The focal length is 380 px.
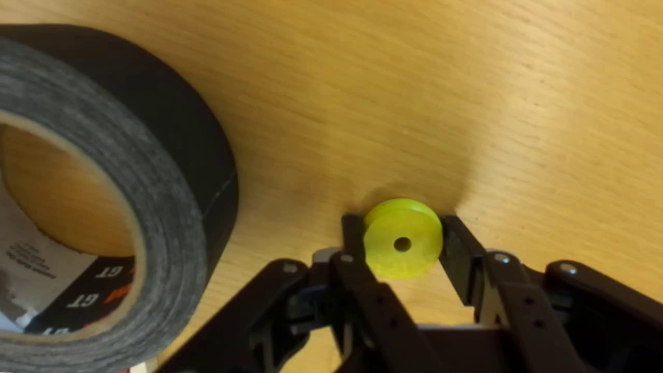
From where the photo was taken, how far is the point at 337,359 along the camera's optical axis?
20.2cm

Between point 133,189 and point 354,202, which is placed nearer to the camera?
point 133,189

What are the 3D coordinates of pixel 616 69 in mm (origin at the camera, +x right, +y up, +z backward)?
(106, 45, -142)

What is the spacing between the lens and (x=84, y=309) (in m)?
0.14

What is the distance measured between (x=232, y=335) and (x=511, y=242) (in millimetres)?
136

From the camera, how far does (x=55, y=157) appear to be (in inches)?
6.18

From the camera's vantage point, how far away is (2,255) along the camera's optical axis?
0.15 metres

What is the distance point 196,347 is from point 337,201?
0.09 m

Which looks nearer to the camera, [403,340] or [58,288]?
[403,340]

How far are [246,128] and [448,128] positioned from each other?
8.1 centimetres

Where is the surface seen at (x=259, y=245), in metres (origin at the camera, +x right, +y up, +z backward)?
(-0.034, -0.026, -0.174)

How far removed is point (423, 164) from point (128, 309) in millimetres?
121

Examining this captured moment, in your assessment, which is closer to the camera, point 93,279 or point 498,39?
point 498,39

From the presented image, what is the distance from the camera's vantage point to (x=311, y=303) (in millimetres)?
117

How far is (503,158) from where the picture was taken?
15.7cm

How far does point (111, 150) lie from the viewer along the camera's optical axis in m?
0.10

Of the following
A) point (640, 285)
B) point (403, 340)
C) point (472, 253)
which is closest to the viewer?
point (403, 340)

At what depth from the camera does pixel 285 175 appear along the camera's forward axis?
0.527ft

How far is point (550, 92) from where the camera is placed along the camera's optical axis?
14.6cm

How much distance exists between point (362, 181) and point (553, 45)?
0.285 feet

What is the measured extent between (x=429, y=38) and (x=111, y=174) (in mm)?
114

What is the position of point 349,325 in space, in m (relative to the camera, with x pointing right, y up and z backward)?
(0.004, -0.037, -0.102)

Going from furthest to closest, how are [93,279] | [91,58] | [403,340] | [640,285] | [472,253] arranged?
[640,285] > [93,279] > [472,253] > [91,58] > [403,340]
